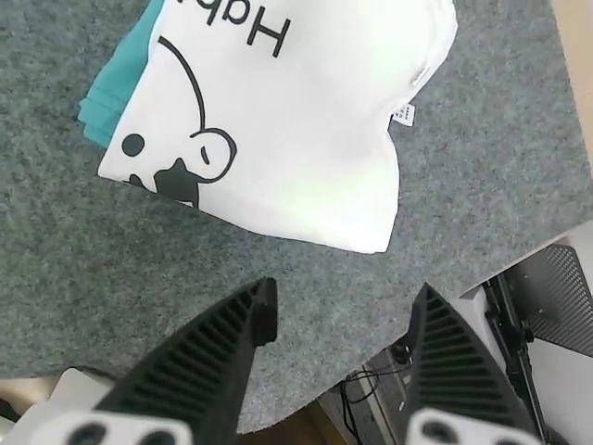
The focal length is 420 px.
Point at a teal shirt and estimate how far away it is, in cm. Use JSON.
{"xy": [107, 93], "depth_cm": 20.9}
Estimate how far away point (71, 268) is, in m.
0.239
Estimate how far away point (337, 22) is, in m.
0.207
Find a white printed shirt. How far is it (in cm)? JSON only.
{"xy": [296, 120], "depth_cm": 20.7}
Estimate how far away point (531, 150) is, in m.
0.344
